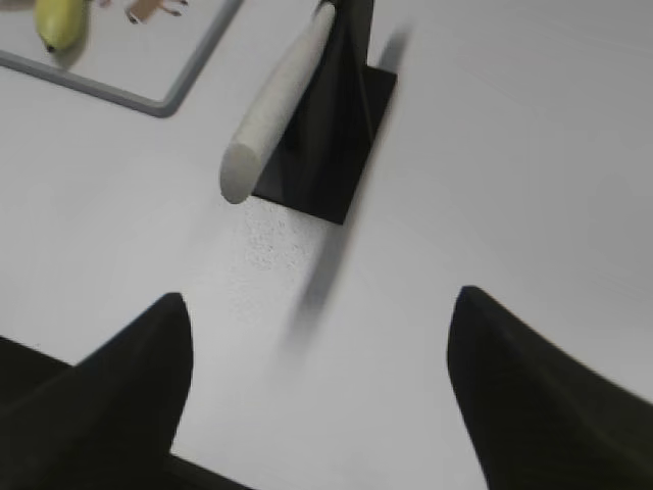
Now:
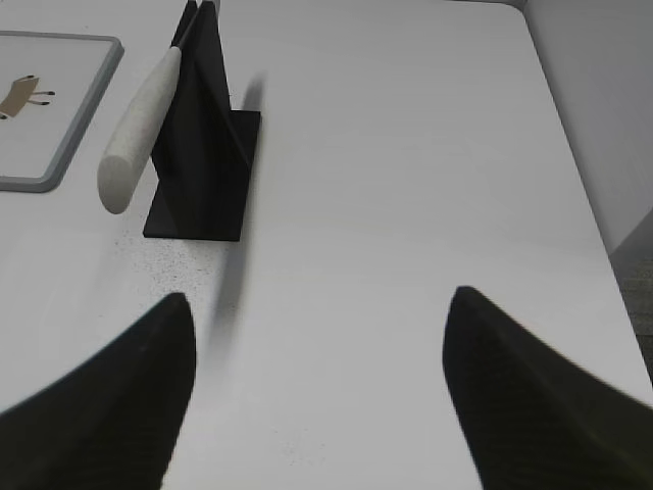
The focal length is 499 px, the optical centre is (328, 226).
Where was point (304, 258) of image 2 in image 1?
[407, 262]
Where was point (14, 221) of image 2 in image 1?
[127, 142]
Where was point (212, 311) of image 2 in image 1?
[300, 296]
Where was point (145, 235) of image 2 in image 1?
[252, 193]
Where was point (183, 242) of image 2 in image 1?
[286, 210]
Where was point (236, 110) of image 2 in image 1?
[371, 68]
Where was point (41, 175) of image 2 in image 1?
[161, 98]
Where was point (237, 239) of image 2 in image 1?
[340, 222]
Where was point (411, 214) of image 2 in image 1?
[540, 241]
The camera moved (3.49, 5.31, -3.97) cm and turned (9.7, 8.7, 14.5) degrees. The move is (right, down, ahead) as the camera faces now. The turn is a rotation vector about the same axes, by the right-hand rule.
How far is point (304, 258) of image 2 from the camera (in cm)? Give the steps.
Match in image 1: (407, 262)
Lens distortion: small
With the camera's turn undone = (407, 262) rotated by (-9.7, -8.7, -14.5) degrees = (349, 335)
Disparity in y = 335 - 258 = 77 px
Pixels from centre = 335 - 226 = 109 px
Depth = (focal length · move down - pixels from centre · move ahead) / disparity = (499 · 5.31 - 109 · (-3.97)) / 77 = (2649.69 - (-432.73)) / 77 = 3082.42 / 77 = 40.0 cm
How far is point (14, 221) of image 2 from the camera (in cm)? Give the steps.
Match in image 1: (127, 142)
Lens distortion: small
With the camera's turn undone = (127, 142) rotated by (-9.7, -8.7, -14.5) degrees = (29, 290)
Disparity in y = 290 - 221 = 69 px
Pixels from centre = 290 - 226 = 64 px
Depth = (focal length · move down - pixels from centre · move ahead) / disparity = (499 · 5.31 - 64 · (-3.97)) / 69 = (2649.69 - (-254.08)) / 69 = 2903.77 / 69 = 42.1 cm
